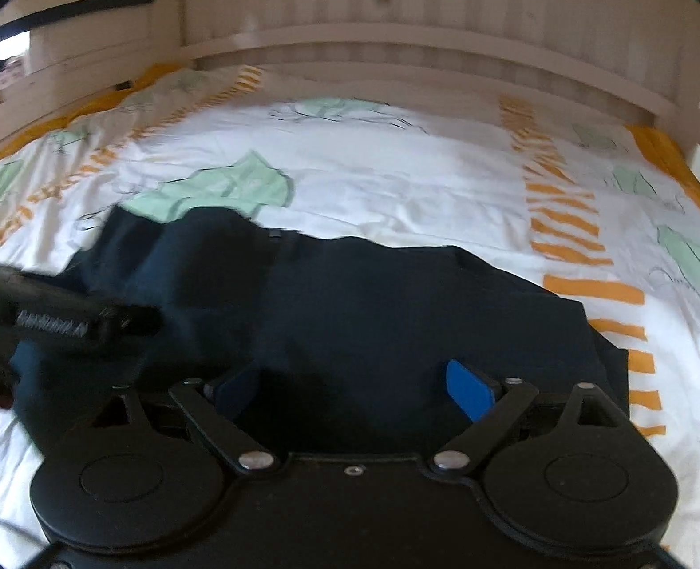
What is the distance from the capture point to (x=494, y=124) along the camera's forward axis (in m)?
0.605

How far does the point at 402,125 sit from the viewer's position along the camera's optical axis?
535mm

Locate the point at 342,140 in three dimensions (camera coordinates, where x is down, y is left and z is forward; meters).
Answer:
(-0.219, 0.012, 0.468)

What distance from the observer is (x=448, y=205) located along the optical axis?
33.4 cm

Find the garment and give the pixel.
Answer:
(396, 316)

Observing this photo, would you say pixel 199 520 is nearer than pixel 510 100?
Yes

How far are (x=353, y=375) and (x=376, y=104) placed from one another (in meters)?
0.667

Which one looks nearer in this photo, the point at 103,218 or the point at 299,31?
the point at 103,218

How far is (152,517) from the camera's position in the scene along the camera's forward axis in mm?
36

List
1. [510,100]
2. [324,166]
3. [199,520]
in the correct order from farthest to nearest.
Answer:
[510,100]
[324,166]
[199,520]

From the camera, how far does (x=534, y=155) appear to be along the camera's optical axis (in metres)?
0.479

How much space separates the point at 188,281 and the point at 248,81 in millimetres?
1007

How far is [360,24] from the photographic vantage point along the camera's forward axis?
31.33 inches

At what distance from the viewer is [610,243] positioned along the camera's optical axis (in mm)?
284

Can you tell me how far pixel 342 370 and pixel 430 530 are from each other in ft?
0.320

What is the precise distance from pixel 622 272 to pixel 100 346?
429mm

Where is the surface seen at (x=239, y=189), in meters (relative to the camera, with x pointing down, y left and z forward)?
(-0.119, 0.139, 0.388)

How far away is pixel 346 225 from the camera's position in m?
0.299
